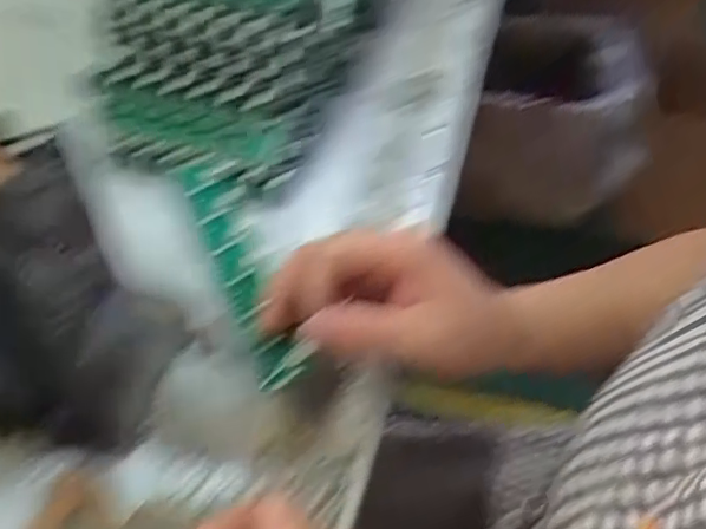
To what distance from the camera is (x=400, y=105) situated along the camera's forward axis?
530 mm

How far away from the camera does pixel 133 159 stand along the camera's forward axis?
0.478 metres

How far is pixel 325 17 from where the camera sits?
48.3 centimetres

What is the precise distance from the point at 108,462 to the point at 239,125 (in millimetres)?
223

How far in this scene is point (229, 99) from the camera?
0.444 metres

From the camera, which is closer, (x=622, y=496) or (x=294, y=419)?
(x=622, y=496)

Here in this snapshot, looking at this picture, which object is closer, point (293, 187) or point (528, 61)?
point (293, 187)

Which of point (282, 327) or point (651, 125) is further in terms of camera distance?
point (651, 125)

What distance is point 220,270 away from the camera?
0.350m

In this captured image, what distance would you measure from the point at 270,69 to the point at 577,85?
90.9 centimetres

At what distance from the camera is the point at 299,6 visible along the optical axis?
1.506 ft

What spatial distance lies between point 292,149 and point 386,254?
6.46 inches

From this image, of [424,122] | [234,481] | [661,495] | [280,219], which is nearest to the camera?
[661,495]

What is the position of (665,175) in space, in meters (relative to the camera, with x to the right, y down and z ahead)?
(0.528, -0.151, 1.166)

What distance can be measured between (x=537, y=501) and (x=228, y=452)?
236 millimetres

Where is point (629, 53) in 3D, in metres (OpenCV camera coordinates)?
(0.499, -0.380, 1.243)

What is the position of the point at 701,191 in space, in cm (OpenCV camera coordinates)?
(60.1, -12.5, 118.7)

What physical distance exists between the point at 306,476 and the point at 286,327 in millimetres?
74

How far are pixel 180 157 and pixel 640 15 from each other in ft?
3.571

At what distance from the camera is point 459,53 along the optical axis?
0.577m

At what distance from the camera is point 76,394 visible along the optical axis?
358 mm

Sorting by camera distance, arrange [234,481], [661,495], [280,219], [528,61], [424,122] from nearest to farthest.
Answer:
[661,495], [234,481], [280,219], [424,122], [528,61]

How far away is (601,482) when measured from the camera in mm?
354
